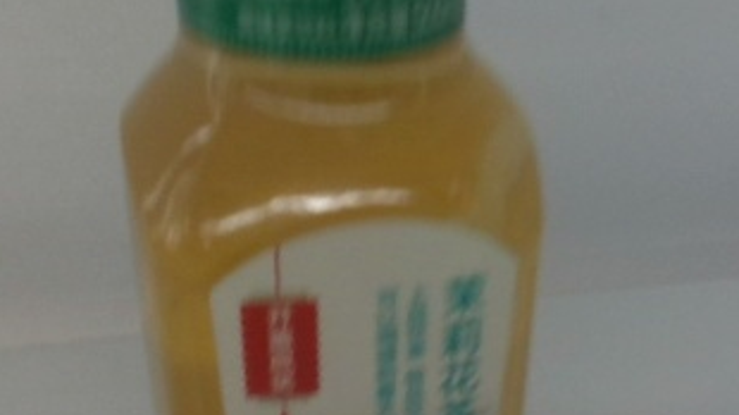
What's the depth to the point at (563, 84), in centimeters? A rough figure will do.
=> 37 centimeters.
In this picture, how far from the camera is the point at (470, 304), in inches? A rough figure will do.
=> 6 inches.
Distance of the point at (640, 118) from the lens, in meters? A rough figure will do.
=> 0.38 meters.
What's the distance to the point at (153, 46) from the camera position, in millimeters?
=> 344 millimeters.
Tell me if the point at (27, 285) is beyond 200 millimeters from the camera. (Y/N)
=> Y.
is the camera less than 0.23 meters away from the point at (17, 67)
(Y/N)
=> N.
